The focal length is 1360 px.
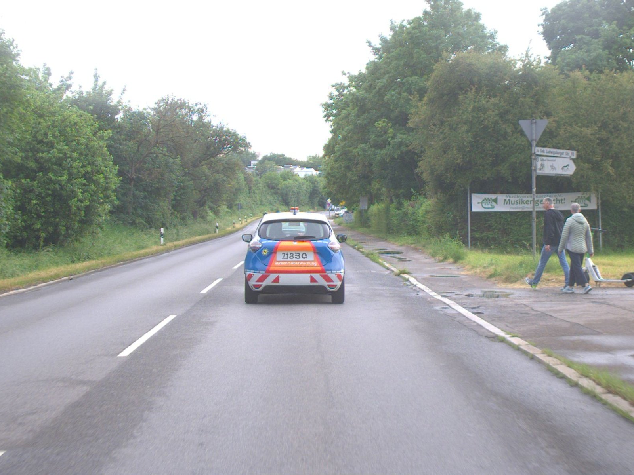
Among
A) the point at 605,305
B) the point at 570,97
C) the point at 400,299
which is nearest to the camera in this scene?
the point at 605,305

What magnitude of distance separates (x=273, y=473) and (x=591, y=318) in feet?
36.9

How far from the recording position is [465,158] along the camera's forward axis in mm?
50919

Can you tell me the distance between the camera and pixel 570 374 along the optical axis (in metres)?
12.8

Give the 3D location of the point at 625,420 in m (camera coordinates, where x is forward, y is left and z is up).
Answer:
(10.13, -2.30, -1.36)

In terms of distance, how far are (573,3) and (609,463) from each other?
63.4 metres

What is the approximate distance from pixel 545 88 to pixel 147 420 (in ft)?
140

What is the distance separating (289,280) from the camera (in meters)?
21.6

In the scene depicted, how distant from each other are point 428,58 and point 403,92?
2837mm

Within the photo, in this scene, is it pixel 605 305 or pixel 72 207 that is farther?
pixel 72 207

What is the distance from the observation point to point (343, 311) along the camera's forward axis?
21384 mm

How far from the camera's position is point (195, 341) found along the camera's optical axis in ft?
51.9

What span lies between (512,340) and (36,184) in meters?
33.5

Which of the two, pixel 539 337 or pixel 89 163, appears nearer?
pixel 539 337

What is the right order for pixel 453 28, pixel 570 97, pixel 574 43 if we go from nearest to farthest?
pixel 570 97, pixel 574 43, pixel 453 28

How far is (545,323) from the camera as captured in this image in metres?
18.3

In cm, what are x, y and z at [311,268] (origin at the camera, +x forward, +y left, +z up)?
(2183, 8, -50)

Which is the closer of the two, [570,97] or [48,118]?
[48,118]

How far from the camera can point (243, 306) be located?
21.8m

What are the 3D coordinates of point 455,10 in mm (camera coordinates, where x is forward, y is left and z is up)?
(76976, -7848, 12784)

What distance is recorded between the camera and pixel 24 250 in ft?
148

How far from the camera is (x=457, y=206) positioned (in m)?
54.7

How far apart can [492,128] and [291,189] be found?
30125 millimetres
